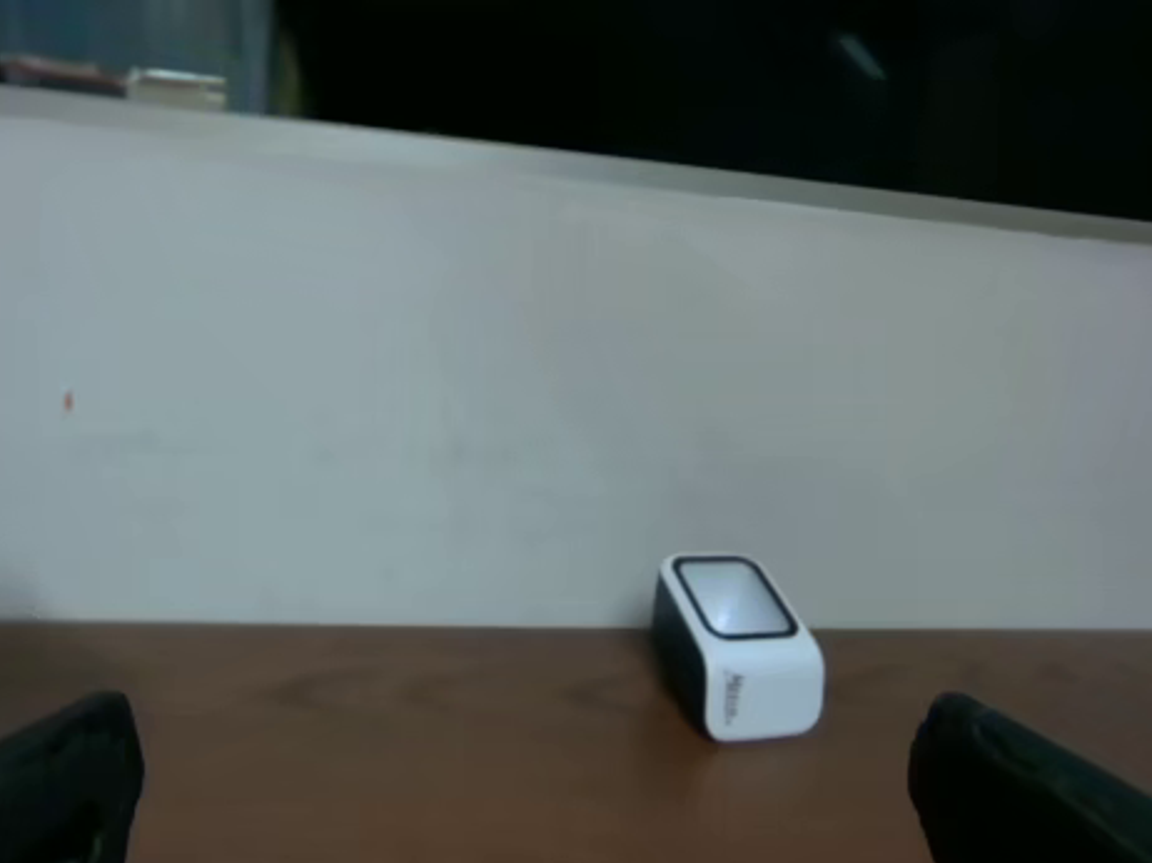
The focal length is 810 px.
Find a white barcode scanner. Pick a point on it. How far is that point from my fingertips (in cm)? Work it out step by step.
Where the fingertips would meet: at (518, 737), depth ~ 9.5 cm
White barcode scanner: at (736, 647), depth ~ 53.0 cm
Forward = object depth - fingertip depth = 53.0 - 9.5 = 43.5 cm
Right of the fingertips ~ 13.8 cm
Down from the fingertips ~ 9.5 cm
Straight-line distance = sqrt(forward**2 + right**2 + down**2) = sqrt(43.5**2 + 13.8**2 + 9.5**2) = 46.6 cm
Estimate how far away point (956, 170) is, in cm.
67.1
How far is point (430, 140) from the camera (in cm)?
58.0
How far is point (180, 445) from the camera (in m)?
0.601
